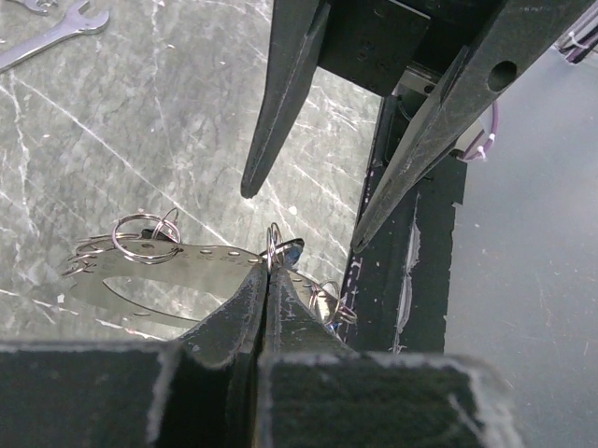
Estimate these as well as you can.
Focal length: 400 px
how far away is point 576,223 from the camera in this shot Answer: 54.0 centimeters
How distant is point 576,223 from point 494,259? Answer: 15.1 centimeters
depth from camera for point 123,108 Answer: 45.1 centimeters
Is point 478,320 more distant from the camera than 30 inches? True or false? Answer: false
